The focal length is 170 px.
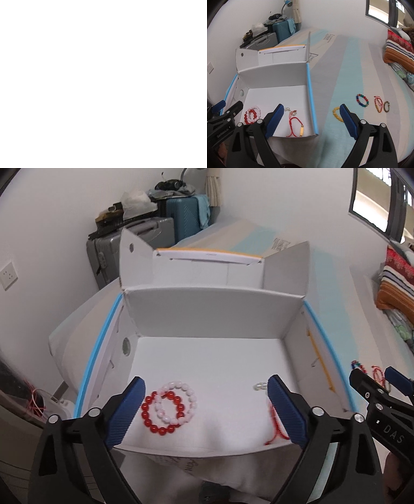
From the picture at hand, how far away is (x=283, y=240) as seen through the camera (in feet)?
2.857

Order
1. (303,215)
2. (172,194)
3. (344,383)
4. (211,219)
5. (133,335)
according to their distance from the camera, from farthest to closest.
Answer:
1. (211,219)
2. (303,215)
3. (172,194)
4. (133,335)
5. (344,383)

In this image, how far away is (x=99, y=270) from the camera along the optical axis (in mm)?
626

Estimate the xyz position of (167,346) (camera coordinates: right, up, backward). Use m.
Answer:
(-0.079, -0.021, -0.324)

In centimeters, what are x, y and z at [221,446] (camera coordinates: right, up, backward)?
(2.2, -16.7, -21.0)

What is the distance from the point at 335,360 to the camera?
0.184 m

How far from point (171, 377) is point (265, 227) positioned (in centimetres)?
122.1

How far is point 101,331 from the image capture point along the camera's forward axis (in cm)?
18.9

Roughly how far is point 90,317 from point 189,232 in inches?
32.65

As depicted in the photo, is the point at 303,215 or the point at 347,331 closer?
the point at 347,331

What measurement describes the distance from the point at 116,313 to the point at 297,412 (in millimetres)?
252

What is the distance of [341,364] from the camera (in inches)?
6.99

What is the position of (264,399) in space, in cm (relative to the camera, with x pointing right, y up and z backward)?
(10.0, -11.1, -26.2)

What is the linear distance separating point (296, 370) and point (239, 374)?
0.121 m

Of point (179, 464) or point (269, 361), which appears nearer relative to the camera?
point (179, 464)

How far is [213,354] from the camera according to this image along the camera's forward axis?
1.048ft

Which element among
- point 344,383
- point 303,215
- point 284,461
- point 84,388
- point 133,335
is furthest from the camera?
point 303,215

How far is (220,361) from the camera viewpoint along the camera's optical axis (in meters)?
0.310

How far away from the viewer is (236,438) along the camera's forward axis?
0.218 m

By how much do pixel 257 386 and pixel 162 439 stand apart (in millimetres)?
181

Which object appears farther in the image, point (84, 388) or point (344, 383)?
point (344, 383)

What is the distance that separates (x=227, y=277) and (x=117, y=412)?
467mm

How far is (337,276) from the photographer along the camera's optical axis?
2.246ft
